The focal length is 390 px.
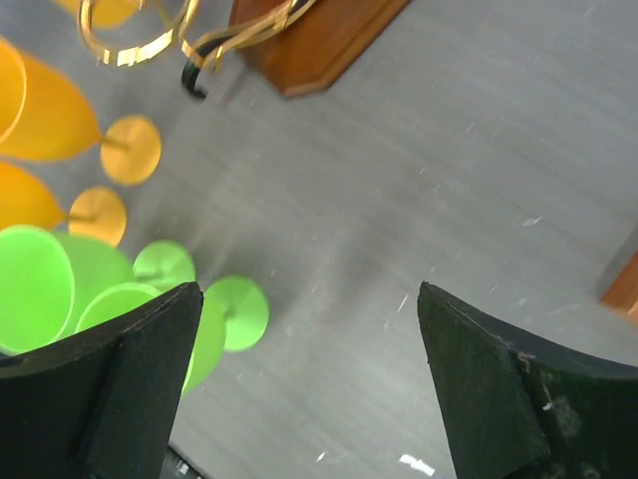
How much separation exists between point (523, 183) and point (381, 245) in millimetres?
138

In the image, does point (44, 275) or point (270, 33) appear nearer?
point (44, 275)

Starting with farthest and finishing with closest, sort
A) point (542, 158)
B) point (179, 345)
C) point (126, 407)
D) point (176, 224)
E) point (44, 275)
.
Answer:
1. point (176, 224)
2. point (542, 158)
3. point (44, 275)
4. point (179, 345)
5. point (126, 407)

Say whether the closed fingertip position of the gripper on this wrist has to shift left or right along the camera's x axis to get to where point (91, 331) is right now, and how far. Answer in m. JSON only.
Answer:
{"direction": "left", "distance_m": 0.053}

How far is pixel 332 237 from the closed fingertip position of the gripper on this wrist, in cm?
23.4

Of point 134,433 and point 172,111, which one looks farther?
point 172,111

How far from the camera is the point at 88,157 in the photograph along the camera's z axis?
439 millimetres

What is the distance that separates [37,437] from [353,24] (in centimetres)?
39.6

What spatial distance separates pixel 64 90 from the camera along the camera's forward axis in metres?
0.29

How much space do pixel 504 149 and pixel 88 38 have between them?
1.104 ft

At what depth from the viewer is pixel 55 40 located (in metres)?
0.45

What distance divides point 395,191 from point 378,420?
8.55 inches

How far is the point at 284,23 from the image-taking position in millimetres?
363

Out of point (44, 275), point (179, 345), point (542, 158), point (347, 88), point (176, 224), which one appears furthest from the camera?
point (176, 224)

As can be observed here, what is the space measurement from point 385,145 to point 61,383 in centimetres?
34.6

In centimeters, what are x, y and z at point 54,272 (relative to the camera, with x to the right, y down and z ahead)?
(-20.4, 2.3, 30.5)

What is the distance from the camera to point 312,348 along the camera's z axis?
0.38 metres

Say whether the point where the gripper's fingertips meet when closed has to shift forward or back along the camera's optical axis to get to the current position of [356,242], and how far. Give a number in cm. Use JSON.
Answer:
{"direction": "forward", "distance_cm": 22.7}

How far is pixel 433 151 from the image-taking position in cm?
36.4

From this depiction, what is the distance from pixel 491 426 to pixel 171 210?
0.39m

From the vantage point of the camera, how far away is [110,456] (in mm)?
84

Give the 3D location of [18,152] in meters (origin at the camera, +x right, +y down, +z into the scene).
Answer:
(-0.215, -0.067, 0.282)

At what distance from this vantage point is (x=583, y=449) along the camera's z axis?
0.06m

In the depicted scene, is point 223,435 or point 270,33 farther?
point 223,435

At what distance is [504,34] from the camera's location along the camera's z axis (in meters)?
0.35

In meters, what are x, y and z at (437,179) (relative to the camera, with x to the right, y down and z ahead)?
(0.114, -0.060, 0.362)

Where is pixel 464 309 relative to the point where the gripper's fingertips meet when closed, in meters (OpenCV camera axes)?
(0.045, 0.001, -0.039)
